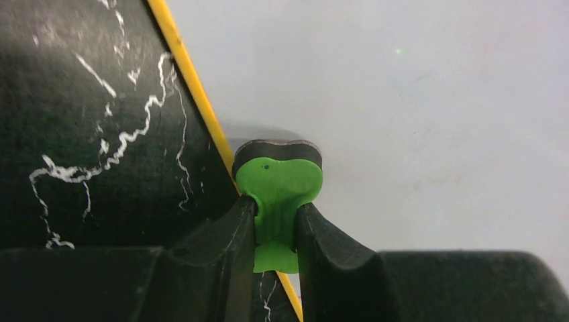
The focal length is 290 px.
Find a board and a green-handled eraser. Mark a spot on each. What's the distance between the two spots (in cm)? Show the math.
Board: at (115, 179), depth: about 11.5 cm
Green-handled eraser: at (277, 167), depth: about 11.9 cm
Offset across the image: about 6.4 cm
Depth offset = 11.9 - 11.5 = 0.4 cm
Total distance = sqrt(offset across the image^2 + depth offset^2) = sqrt(6.4^2 + 0.4^2) = 6.4 cm
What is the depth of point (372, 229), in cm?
17.9
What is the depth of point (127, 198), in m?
0.119
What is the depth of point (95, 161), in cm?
10.8
